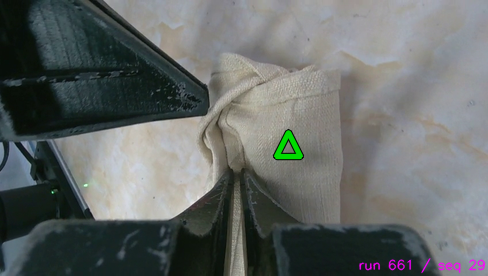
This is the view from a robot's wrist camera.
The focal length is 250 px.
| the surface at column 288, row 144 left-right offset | Right by 25 millimetres |
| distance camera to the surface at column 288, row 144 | 117 millimetres |
